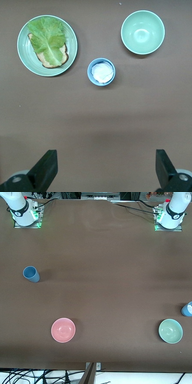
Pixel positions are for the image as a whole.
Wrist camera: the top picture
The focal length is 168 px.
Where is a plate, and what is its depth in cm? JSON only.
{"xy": [24, 54], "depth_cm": 55.6}
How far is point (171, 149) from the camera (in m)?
0.592
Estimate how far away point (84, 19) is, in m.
0.569
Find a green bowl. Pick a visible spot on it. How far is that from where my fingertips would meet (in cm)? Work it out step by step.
Where the fingertips would meet: pixel (107, 153), depth ≈ 16.4 cm
Green bowl: pixel (142, 32), depth ≈ 55.7 cm
Forward = object depth − fingertip depth = 55.7 − 16.4 = 39.3 cm
Right of the fingertips ≈ 9.4 cm
Down from the fingertips ≈ -25.5 cm
Straight-line distance = √(forward² + right² + down²) = √(39.3² + 9.4² + (-25.5)²) = 47.8 cm
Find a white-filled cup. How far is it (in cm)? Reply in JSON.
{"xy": [101, 71], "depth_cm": 52.9}
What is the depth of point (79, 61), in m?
0.577
